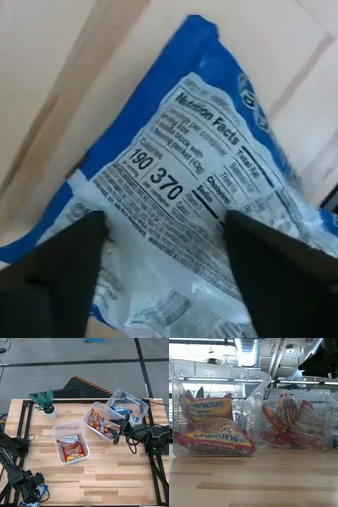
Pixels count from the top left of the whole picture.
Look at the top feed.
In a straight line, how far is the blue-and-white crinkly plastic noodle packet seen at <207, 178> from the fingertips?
About 2.4cm.
